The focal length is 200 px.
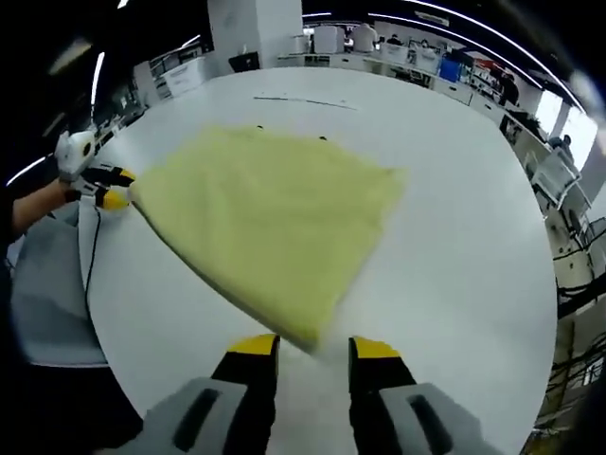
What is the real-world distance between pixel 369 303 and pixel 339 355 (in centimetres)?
4.3

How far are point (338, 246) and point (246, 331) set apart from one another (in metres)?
0.096

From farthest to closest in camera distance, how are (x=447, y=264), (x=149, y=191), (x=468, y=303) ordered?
(x=149, y=191)
(x=447, y=264)
(x=468, y=303)

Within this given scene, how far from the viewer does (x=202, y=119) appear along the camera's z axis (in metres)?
0.370

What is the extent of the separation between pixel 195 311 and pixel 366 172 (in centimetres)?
21.7

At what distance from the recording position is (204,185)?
0.213 meters

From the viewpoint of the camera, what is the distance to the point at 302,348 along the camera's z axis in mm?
120

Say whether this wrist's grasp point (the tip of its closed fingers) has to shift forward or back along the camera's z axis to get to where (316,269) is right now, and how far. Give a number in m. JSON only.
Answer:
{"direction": "forward", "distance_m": 0.022}

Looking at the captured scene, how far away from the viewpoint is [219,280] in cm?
14.8

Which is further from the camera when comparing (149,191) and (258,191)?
(149,191)

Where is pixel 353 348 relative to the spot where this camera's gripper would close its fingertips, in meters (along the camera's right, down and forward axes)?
(0.011, -0.001, -0.036)

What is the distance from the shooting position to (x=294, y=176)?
0.672 feet

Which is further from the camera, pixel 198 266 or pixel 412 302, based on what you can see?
pixel 198 266

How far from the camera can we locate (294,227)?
0.560ft

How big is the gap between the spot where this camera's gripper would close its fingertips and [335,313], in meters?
0.010

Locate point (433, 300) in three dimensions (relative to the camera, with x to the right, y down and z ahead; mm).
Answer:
(96, 45, 131)

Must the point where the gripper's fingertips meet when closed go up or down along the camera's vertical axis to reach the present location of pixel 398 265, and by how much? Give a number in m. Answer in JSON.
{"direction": "up", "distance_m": 0.037}

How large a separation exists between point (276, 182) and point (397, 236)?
133mm

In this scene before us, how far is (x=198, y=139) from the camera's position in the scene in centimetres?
29.6

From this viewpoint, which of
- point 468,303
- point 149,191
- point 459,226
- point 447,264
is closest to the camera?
point 468,303

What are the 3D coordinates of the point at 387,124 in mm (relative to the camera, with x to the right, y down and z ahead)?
(135, -211, 290)

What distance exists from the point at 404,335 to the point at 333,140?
25.1 cm

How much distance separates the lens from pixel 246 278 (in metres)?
0.148

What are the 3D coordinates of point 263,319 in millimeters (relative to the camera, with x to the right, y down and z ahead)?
(-34, 54, 131)

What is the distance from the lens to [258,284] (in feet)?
0.475

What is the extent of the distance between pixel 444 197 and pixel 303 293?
0.189 meters
